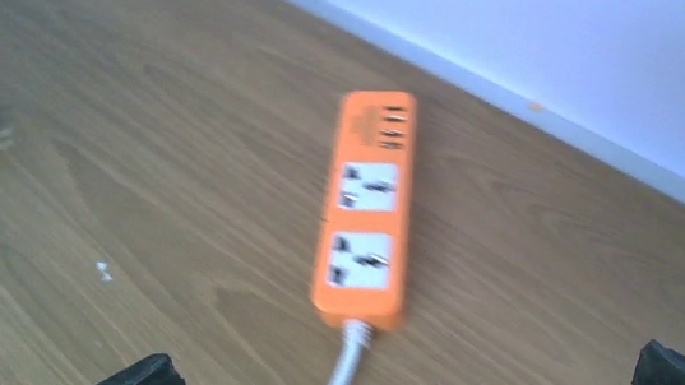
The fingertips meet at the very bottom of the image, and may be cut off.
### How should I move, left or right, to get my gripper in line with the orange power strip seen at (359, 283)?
Left

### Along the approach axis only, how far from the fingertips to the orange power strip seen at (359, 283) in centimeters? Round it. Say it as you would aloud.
Sixteen centimetres

